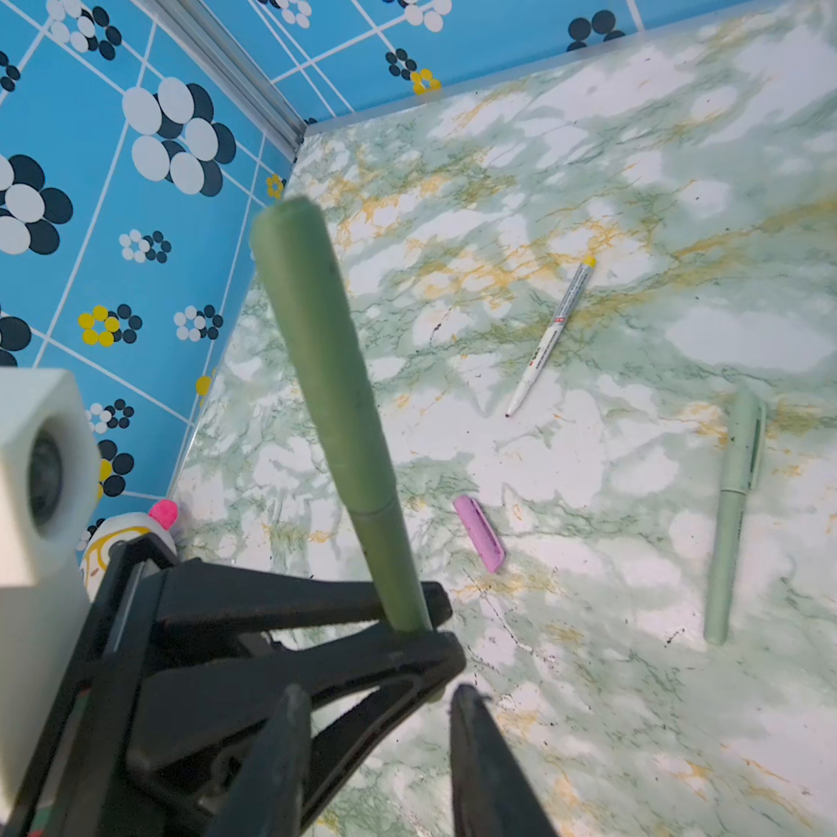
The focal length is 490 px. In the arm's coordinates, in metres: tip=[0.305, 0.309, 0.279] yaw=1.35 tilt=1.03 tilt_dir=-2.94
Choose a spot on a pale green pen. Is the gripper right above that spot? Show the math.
Pale green pen: pixel (745, 413)
Spot straight below the gripper: (623, 683)
Gap right in the picture ≈ 0.094 m
Gap up in the picture ≈ 0.133 m
Picture right, in the arm's axes = (cos(yaw), sin(yaw)) = (cos(1.35), sin(1.35)) = (0.219, 0.976)
Picture up, in the arm's axes = (-sin(yaw), cos(yaw)) = (-0.976, 0.219)
Move = gap right * picture right + gap up * picture up = 0.094 * (0.219, 0.976) + 0.133 * (-0.976, 0.219) = (-0.109, 0.121) m
Goal = tip + move = (0.305, 0.309) + (-0.109, 0.121) = (0.196, 0.430) m
Length of the move = sqrt((-0.109)^2 + 0.121^2) = 0.163 m
Lined up (within 0.02 m)? 0.163 >= 0.02, so no
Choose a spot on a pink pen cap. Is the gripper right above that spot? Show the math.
Pink pen cap: pixel (480, 532)
Spot straight below the gripper: (623, 683)
Gap right in the picture ≈ -0.076 m
Gap up in the picture ≈ 0.093 m
Picture right, in the arm's axes = (cos(yaw), sin(yaw)) = (cos(1.35), sin(1.35)) = (0.219, 0.976)
Picture up, in the arm's axes = (-sin(yaw), cos(yaw)) = (-0.976, 0.219)
Move = gap right * picture right + gap up * picture up = -0.076 * (0.219, 0.976) + 0.093 * (-0.976, 0.219) = (-0.107, -0.054) m
Goal = tip + move = (0.305, 0.309) + (-0.107, -0.054) = (0.198, 0.255) m
Length of the move = sqrt((-0.107)^2 + (-0.054)^2) = 0.120 m
Lined up (within 0.02 m)? 0.120 >= 0.02, so no
